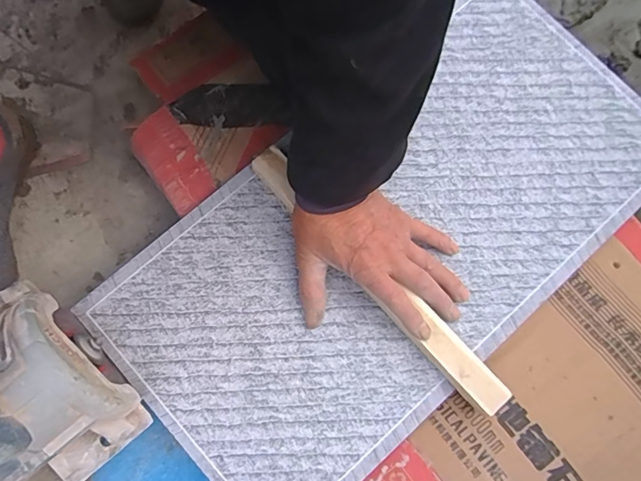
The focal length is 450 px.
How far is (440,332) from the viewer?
42.4 cm

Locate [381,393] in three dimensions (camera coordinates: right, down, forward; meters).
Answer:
(0.057, 0.146, 0.420)

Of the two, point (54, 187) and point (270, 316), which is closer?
point (270, 316)

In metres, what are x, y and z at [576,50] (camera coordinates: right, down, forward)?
(0.279, -0.204, 0.551)

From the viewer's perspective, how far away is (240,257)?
44.5 cm

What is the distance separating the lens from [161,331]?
0.41m

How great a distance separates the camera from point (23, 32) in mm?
589

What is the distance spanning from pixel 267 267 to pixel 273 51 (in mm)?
188

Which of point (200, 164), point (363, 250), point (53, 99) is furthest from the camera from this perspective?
point (53, 99)

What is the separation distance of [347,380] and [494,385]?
0.13 m

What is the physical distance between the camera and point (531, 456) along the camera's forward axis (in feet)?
1.38

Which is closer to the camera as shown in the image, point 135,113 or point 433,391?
point 433,391

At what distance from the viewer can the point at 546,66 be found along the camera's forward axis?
0.54m

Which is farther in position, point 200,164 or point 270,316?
point 200,164

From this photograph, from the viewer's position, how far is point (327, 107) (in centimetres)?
32.0

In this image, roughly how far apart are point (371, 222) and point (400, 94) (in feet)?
0.41

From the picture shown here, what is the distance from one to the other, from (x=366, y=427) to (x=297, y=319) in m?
0.12

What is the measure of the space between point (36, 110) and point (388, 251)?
467 millimetres

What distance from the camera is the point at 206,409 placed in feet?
1.31

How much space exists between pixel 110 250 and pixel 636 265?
575mm

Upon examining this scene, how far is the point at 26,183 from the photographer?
52.4 cm

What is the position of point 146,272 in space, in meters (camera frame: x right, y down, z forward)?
(-0.170, 0.033, 0.429)

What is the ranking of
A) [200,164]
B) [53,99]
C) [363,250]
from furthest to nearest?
[53,99], [200,164], [363,250]
